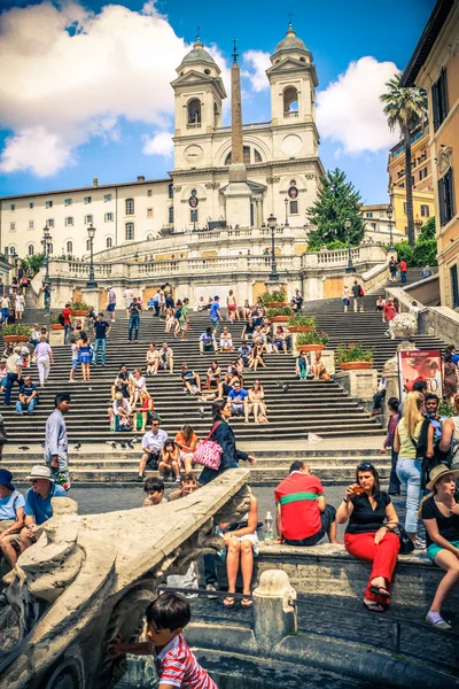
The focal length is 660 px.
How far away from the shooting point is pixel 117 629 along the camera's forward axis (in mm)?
4090

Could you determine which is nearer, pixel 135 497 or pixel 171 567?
pixel 171 567

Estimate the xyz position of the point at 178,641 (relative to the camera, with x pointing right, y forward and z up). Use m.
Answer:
(-0.28, 3.66, -1.64)

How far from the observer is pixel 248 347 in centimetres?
2136

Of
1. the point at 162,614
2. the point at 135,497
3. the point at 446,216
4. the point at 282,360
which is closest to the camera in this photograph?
the point at 162,614

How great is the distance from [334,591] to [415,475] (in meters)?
1.90

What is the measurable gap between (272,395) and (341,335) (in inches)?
305

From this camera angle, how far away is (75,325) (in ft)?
91.4

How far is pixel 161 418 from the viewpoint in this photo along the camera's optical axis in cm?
1642

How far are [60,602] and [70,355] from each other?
810 inches

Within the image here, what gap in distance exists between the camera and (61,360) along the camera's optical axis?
23328 millimetres

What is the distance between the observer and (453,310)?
78.9ft

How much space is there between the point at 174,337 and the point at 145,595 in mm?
21635

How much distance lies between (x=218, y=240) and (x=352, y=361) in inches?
1490

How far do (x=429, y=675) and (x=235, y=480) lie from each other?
1989mm

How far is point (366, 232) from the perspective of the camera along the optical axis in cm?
5969

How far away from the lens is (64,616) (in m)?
3.58

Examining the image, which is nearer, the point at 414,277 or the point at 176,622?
the point at 176,622

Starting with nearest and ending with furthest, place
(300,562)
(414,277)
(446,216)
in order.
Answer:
(300,562), (446,216), (414,277)

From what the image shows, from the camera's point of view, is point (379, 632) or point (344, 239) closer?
point (379, 632)

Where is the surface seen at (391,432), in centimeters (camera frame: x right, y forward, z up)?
(237, 969, -128)

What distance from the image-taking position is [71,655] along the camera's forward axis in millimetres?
3662

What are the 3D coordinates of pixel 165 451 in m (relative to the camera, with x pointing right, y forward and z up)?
(-1.10, 11.44, -1.85)
